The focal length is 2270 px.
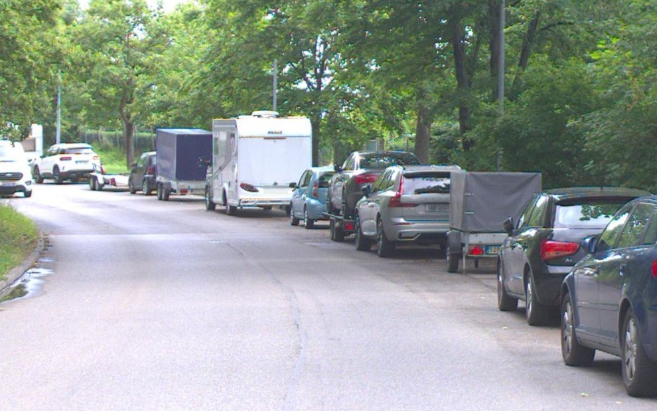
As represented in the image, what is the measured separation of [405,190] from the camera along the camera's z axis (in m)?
40.2

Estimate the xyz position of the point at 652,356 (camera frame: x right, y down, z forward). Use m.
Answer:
(2.28, 1.05, 15.93)

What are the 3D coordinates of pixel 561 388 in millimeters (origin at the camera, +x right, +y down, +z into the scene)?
(1736, 1351, 16913)

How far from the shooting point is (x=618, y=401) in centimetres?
1586

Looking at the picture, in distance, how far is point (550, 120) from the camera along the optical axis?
40.5 m

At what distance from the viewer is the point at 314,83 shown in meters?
77.8

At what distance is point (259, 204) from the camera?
6432 cm

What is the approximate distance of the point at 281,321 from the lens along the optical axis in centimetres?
2415

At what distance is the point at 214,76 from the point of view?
3086 inches

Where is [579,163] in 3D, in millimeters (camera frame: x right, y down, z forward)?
(4467, -754, 40326)

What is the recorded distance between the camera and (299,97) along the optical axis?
7565 centimetres

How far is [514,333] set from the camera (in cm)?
2256
